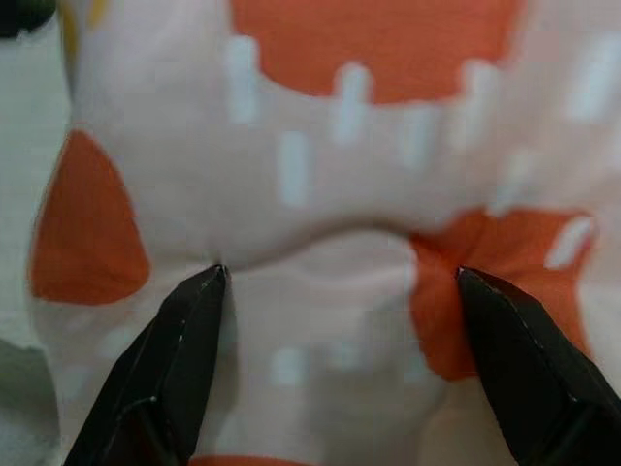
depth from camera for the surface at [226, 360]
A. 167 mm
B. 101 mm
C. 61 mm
B
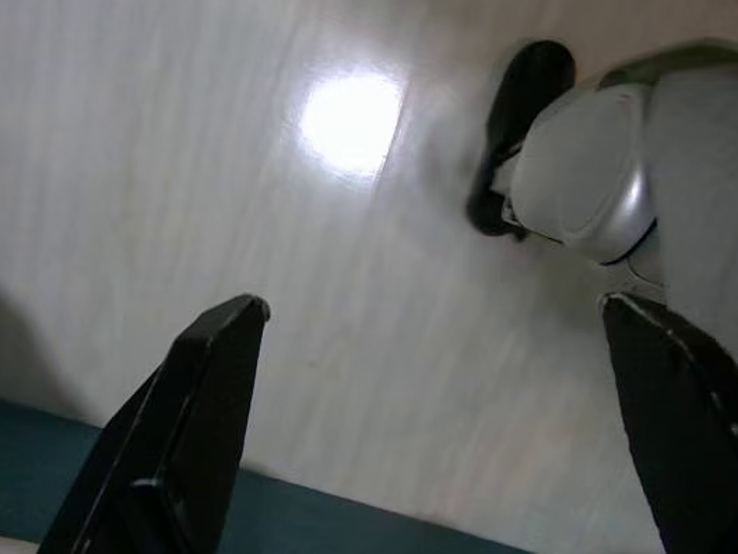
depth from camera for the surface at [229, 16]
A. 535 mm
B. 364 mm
A
